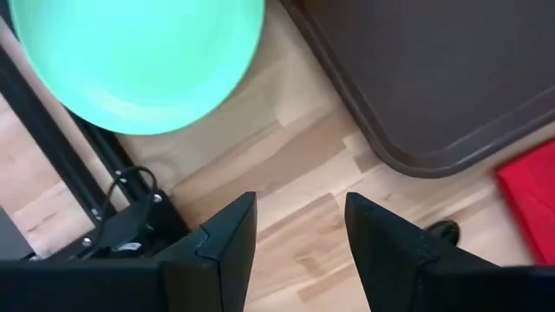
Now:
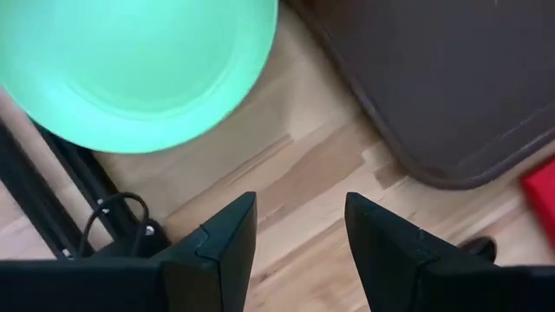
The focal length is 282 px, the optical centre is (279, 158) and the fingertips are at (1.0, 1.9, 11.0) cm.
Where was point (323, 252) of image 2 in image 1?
[305, 224]
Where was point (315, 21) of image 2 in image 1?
[302, 17]
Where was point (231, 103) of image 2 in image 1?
[226, 91]
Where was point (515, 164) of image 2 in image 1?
[488, 156]
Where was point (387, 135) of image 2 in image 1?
[366, 127]
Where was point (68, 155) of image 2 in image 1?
[93, 134]
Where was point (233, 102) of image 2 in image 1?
[227, 90]
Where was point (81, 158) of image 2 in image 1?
[102, 136]
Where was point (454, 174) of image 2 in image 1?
[429, 163]
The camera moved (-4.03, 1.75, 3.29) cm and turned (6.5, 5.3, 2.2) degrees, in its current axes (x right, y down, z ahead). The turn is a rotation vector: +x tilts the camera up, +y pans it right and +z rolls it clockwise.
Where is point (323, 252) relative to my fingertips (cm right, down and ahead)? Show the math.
In image 1: (305, 224)
Lens distortion: small
Corrected for the turn = (305, 224) rotated by (-6.5, -5.3, -2.2) degrees = (282, 258)
Parallax in x = 282 - 323 = -41 px
Pixels from centre = 282 - 279 = 3 px
Depth = (focal length × move right - pixels from centre × move ahead) / parallax = (282 × (-4.03) - 3 × 3.29) / (-41) = (-1136.46 - 9.87) / (-41) = -1146.33 / (-41) = 28.0 cm
Right of the camera = (x - centre x) × depth / focal length = (323 - 279) × 28.0 / 282 = 4.4 cm
Down from the camera = (y - centre y) × depth / focal length = (252 - 158) × 28.0 / 282 = 9.3 cm
From the fingertips = (right, down, depth) - fingertips = (4.4, 9.3, 28.0) - (1.0, 1.9, 11.0) = (3.4, 7.4, 17.0) cm
Between the fingers? no
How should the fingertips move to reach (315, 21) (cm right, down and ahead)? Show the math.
In image 1: (302, 17)
Lens distortion: small
Corrected for the turn = (302, 17) rotated by (-6.5, -5.3, -2.2) degrees = (271, 55)
Parallax in x = 271 - 315 = -44 px
Pixels from centre = 271 - 279 = -8 px
Depth = (focal length × move right - pixels from centre × move ahead) / parallax = (282 × (-4.03) - (-8) × 3.29) / (-44) = (-1136.46 - (-26.32)) / (-44) = -1110.14 / (-44) = 25.2 cm
Right of the camera ≈ 3.2 cm
Down from the camera ≈ -12.4 cm
From the fingertips = (right, down, depth) - fingertips = (3.2, -12.4, 25.2) - (1.0, 1.9, 11.0) = (2.2, -14.3, 14.2) cm
Between the fingers? no
